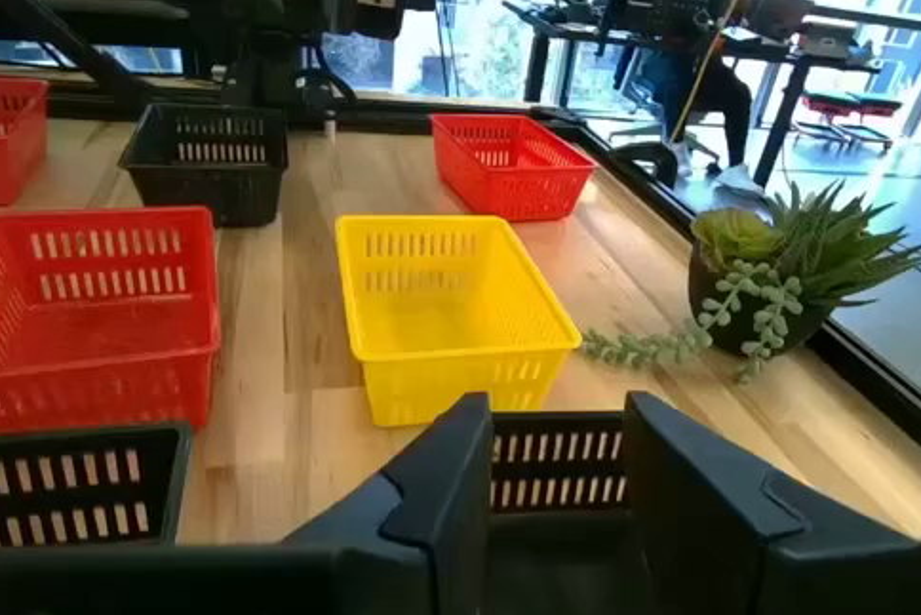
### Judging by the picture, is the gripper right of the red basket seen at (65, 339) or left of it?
right

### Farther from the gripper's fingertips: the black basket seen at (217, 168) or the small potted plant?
black basket

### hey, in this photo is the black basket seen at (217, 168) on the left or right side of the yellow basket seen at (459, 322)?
left

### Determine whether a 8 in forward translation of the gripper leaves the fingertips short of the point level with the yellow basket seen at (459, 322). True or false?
true

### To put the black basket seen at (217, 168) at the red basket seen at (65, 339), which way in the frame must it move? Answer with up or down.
down

